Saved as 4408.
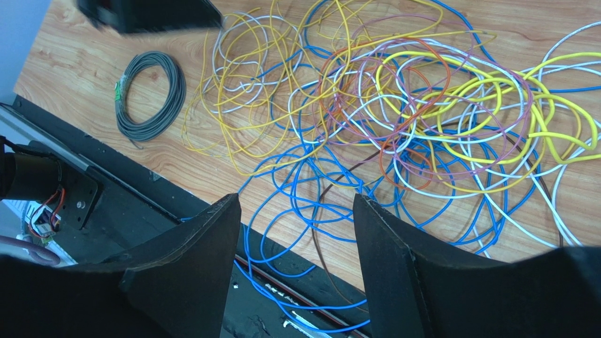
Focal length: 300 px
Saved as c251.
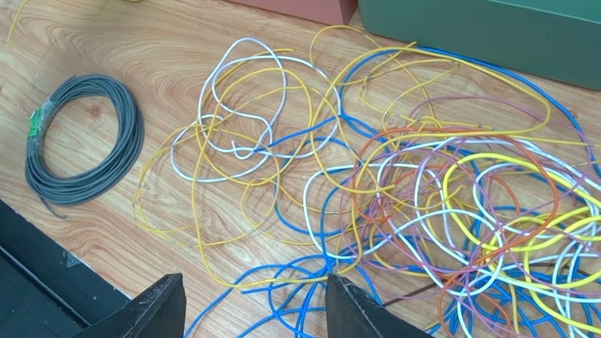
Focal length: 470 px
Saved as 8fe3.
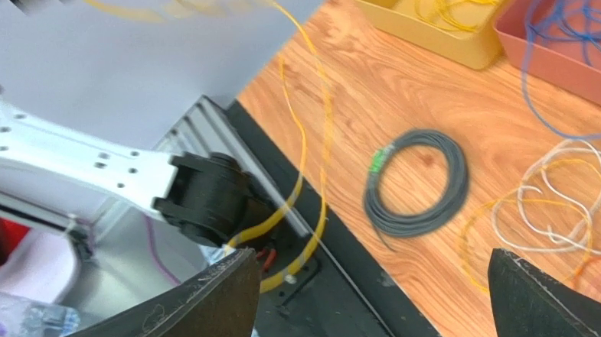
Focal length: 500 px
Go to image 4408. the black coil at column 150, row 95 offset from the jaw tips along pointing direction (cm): 25.3
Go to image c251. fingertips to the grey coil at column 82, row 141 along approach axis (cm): 24.8
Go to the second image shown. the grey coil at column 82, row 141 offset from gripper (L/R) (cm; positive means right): -15.5
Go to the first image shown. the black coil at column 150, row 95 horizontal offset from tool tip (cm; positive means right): -19.9
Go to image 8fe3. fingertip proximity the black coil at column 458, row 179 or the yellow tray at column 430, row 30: black coil
